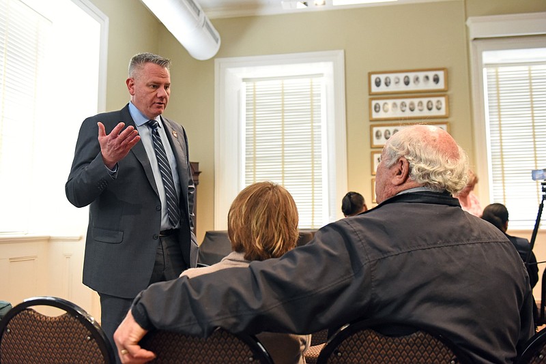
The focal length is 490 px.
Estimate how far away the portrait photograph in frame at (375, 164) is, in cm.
553.9
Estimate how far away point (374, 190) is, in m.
5.516
